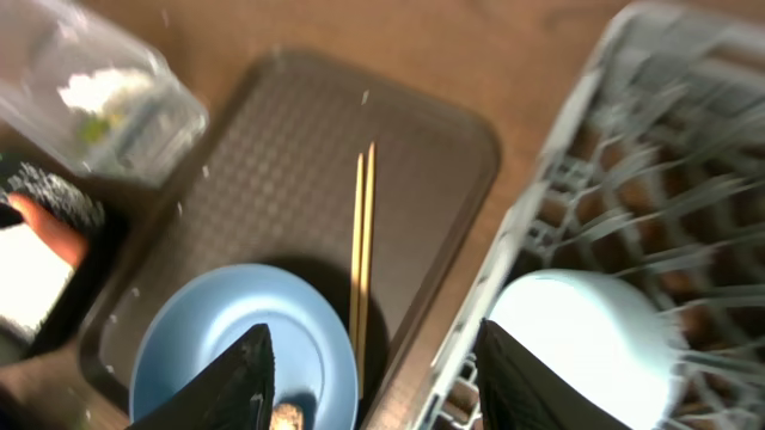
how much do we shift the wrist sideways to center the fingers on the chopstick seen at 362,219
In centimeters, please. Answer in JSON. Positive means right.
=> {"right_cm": -1.8}
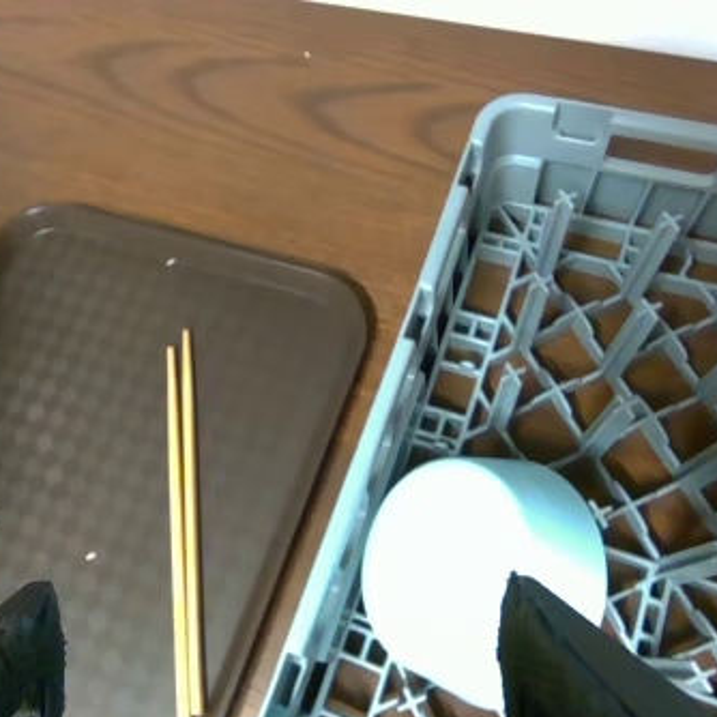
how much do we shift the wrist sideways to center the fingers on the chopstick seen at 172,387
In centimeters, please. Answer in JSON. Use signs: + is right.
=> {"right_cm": -7.9}
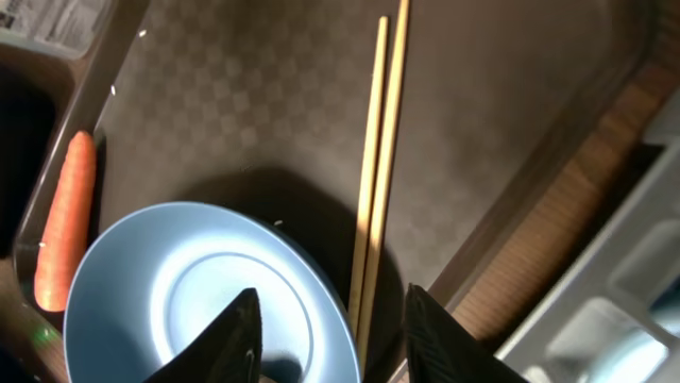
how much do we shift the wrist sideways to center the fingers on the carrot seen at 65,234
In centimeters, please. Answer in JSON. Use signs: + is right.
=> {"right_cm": -20.5}
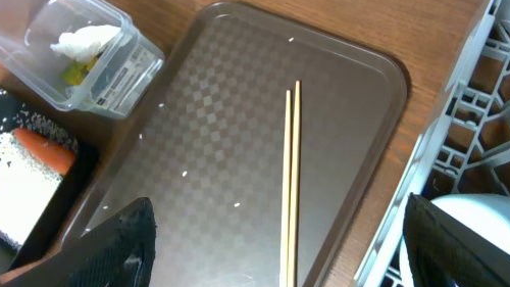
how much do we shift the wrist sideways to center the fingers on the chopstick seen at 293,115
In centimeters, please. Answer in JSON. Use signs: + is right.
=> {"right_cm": 1.1}
